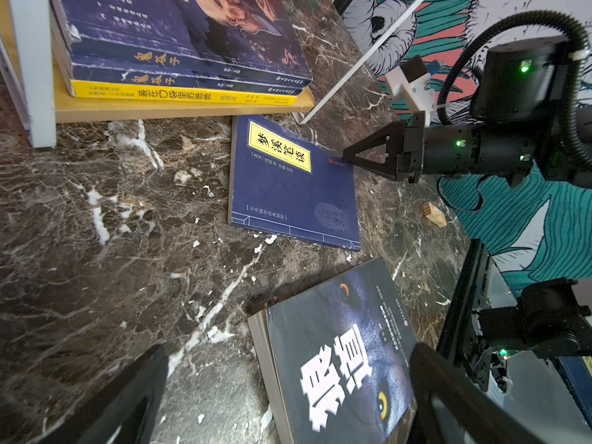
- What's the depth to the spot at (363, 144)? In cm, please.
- 35.1 centimetres
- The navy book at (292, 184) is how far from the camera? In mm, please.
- 295 millimetres
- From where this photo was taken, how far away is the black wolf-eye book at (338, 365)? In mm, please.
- 236 millimetres
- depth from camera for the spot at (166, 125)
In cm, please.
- 22.9 centimetres
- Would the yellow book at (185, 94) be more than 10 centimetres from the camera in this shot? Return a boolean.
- true
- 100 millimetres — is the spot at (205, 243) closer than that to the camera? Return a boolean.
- false
